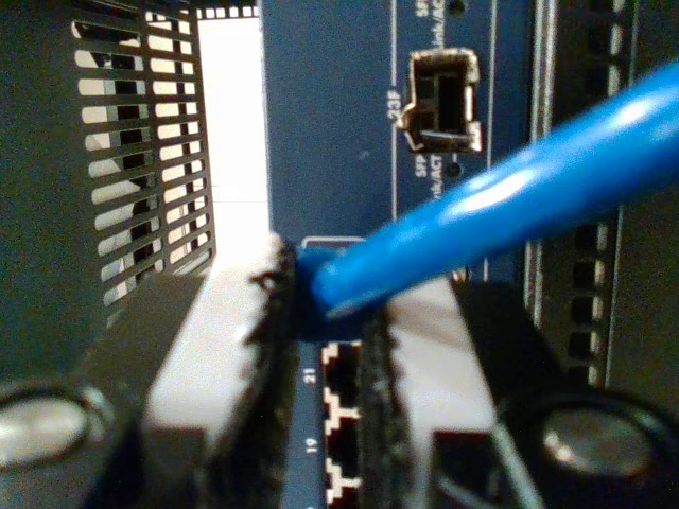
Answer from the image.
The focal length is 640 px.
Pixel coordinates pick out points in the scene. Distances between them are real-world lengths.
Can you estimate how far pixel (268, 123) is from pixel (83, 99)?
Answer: 26.4 cm
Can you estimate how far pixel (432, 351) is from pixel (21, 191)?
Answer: 27.2 cm
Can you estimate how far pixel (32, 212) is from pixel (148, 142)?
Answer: 12.8 cm
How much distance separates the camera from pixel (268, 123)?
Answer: 11.2 cm
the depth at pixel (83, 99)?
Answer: 33.8 cm
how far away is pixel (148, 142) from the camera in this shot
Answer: 41.6 cm
